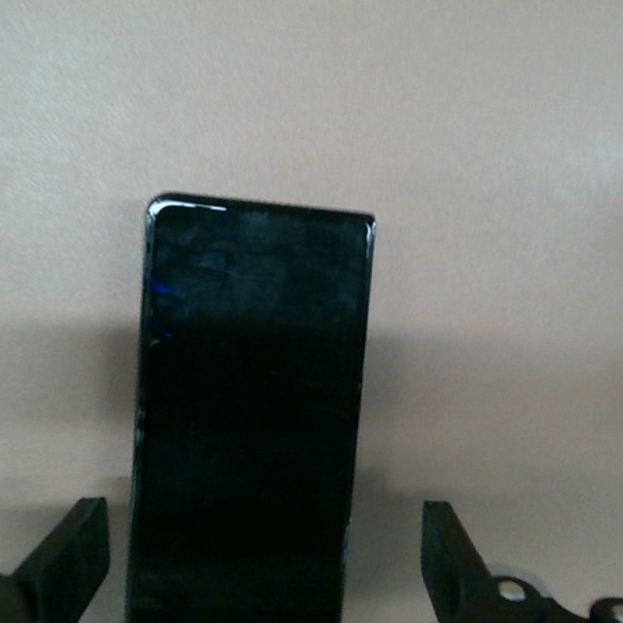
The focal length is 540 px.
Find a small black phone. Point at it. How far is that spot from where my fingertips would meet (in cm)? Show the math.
Where the fingertips would meet: pixel (266, 513), depth ~ 16.4 cm
Small black phone: pixel (257, 297), depth ~ 13.6 cm
Ahead = object depth - fingertip depth = 13.6 - 16.4 = -2.8 cm
Right of the fingertips ~ 0.0 cm
Down from the fingertips ~ -6.5 cm
Total distance = sqrt(ahead**2 + right**2 + down**2) = sqrt((-2.8)**2 + 0.0**2 + (-6.5)**2) = 7.1 cm
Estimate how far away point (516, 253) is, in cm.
19.5
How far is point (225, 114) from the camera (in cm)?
16.6
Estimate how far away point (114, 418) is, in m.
0.169
